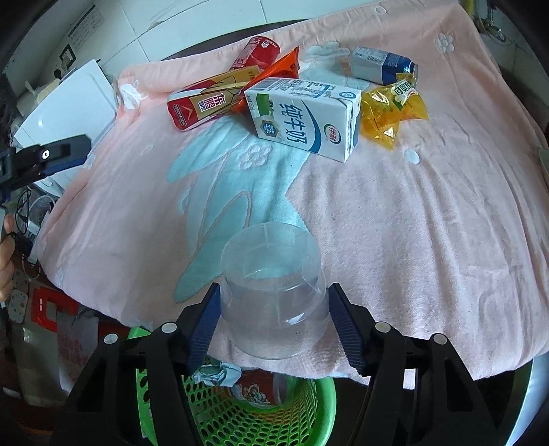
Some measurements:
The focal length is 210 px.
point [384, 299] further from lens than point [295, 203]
No
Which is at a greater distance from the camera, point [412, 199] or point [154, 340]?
Point [412, 199], it's more distant.
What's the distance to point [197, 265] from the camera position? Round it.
The depth is 16 cm.
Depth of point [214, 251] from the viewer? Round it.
The depth is 17 cm.
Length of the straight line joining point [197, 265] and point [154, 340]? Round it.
My estimate is 10 cm.
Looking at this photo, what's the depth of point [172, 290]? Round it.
The depth is 15 cm.
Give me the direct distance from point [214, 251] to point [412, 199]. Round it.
Straight line: 17 cm.
